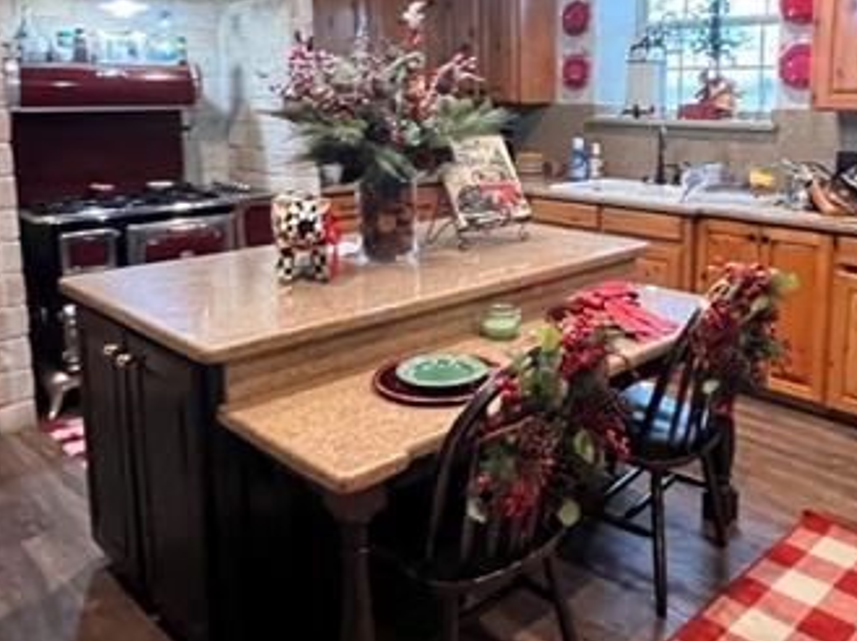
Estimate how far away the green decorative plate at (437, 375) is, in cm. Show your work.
Opposite edges: (394, 372), (490, 372)
Actual span ≈ 24.2 cm
Span in pixels = 490 − 394 = 96 px
Focal length ≈ 810 px
Distance = focal length × actual span / span in pixels = 810 × 24.2 / 96 = 204.2 cm
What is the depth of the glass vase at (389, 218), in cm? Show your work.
Opposite edges: (384, 173), (388, 262)
Actual span ≈ 29.6 cm
Span in pixels = √((388 − 384)² + (262 − 173)²) = 89 px
Distance = focal length × actual span / span in pixels = 810 × 29.6 / 89 = 269.4 cm
